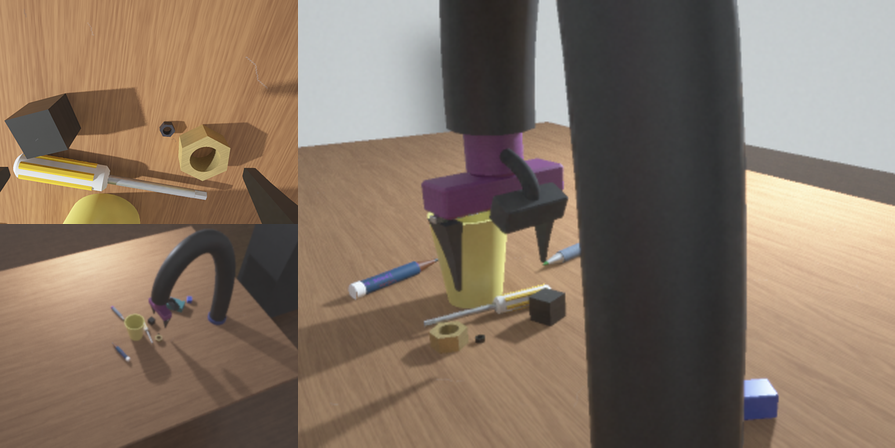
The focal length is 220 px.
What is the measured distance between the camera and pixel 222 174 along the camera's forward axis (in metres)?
0.178

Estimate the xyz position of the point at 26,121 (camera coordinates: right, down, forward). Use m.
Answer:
(-0.071, 0.006, 0.129)

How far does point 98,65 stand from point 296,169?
0.170 meters

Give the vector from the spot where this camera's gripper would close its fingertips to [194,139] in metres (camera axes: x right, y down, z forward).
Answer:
(0.040, -0.005, 0.059)

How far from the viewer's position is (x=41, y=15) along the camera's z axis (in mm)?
132

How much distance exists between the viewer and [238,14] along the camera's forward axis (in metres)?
0.130

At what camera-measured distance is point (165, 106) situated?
6.08 inches

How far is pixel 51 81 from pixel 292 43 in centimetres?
15.6

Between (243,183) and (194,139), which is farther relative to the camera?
(243,183)

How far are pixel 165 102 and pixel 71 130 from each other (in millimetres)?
66

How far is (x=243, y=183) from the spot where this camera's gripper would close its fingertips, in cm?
13.1

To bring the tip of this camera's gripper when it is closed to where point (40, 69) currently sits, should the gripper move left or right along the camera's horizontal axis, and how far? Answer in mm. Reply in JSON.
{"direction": "left", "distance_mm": 62}

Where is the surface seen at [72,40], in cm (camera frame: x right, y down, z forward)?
(-4.8, -4.4, 13.7)

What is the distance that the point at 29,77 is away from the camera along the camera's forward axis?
5.80 inches

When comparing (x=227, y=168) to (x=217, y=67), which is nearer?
(x=217, y=67)

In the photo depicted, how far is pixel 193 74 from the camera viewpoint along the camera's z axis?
14.5 cm

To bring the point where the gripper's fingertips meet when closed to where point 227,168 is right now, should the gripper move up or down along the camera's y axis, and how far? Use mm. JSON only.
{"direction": "down", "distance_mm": 20}

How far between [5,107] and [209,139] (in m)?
0.143

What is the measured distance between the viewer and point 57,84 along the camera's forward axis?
0.489ft

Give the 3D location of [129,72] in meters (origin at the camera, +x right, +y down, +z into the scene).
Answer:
(-0.013, -0.026, 0.145)

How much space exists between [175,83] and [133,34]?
4.1cm

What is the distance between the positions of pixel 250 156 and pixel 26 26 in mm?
179

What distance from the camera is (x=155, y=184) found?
0.169m

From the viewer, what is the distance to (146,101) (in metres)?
0.153

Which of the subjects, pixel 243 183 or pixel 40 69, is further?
pixel 243 183
